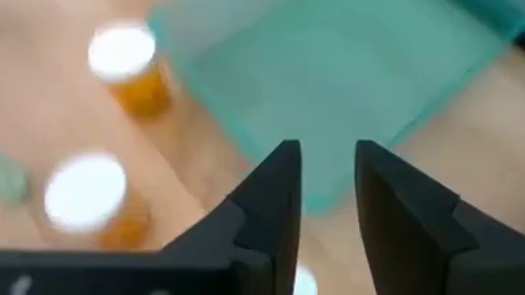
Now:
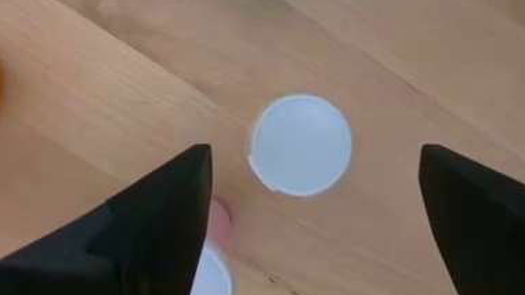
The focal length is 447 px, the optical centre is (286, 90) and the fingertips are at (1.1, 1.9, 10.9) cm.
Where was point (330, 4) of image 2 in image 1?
[334, 239]
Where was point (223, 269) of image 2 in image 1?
out of view
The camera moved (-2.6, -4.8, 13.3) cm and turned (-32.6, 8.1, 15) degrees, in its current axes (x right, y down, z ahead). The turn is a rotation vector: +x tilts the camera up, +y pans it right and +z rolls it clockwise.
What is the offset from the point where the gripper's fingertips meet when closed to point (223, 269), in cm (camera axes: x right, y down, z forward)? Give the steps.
In image 1: out of view, so can't triangulate
Depth ≈ 15.8 cm
Right of the camera = (x - centre x) * depth / focal length = (223 - 286) * 15.8 / 447 = -2.2 cm
Down from the camera = (y - centre y) * depth / focal length = (269 - 90) * 15.8 / 447 = 6.3 cm
Offset = (right, down, depth) - fingertips = (-2.2, 6.3, 15.8) - (1.1, 1.9, 10.9) = (-3.3, 4.4, 4.9) cm
Between the fingers? no
